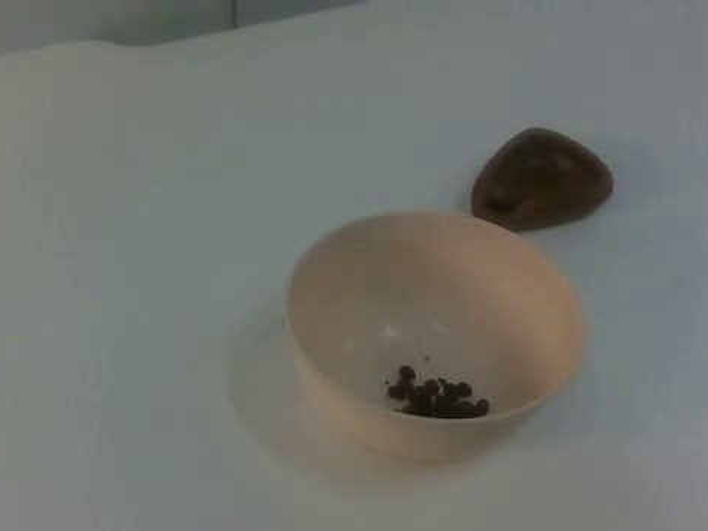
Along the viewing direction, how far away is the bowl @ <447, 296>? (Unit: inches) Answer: approx. 20.4 in
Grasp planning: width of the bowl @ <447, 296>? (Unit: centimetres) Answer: approx. 14.0 cm
